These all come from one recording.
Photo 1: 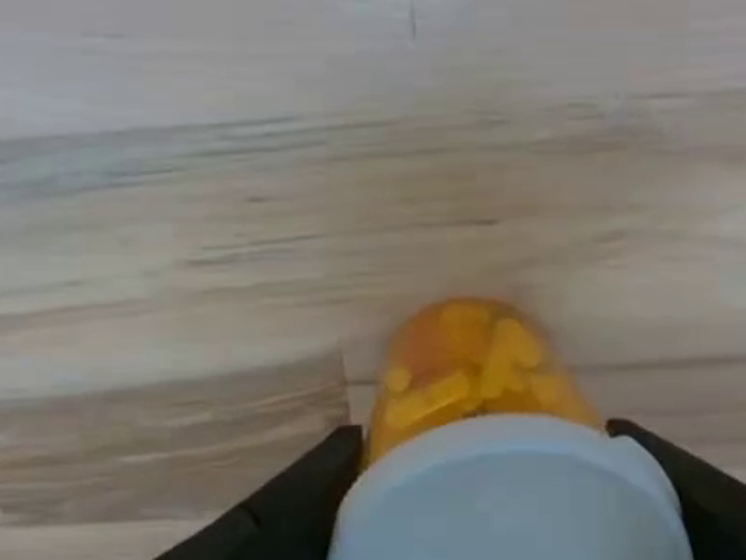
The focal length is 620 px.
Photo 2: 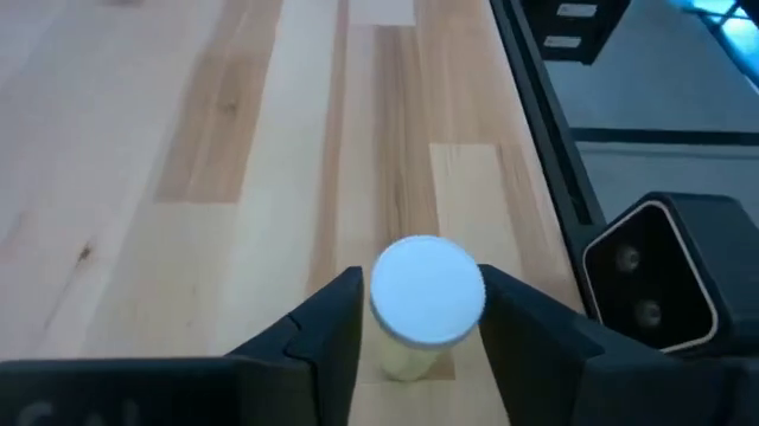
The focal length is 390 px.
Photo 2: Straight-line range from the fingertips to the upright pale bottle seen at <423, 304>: 1 inch.
